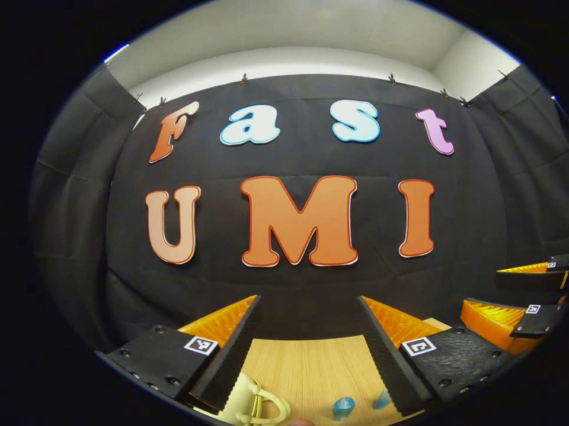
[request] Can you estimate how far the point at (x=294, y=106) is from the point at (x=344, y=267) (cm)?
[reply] around 73.6 cm
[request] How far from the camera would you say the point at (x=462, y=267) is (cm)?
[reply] around 52.7 cm
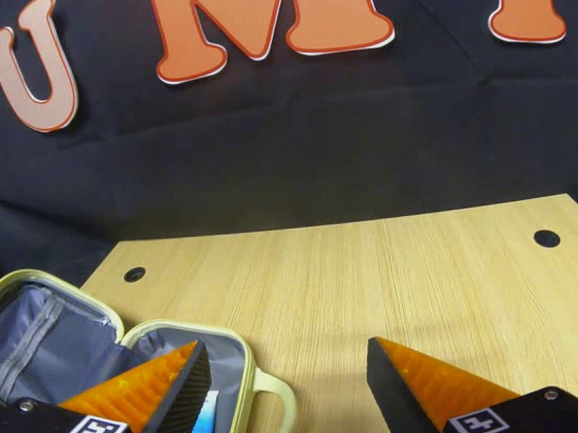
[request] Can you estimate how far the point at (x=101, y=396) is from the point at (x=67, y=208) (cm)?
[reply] around 72.4 cm
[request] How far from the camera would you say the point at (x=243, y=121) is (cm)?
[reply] around 50.0 cm
